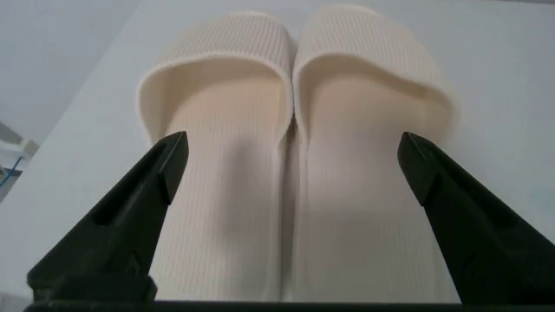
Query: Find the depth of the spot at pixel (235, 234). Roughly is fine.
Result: 15 cm
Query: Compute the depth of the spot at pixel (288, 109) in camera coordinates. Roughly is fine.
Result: 18 cm
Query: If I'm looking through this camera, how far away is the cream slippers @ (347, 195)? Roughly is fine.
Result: 16 cm
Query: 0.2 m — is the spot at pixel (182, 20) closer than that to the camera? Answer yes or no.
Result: No
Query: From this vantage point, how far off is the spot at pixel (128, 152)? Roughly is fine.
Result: 19 cm
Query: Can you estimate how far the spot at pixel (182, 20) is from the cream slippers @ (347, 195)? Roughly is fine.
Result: 22 cm
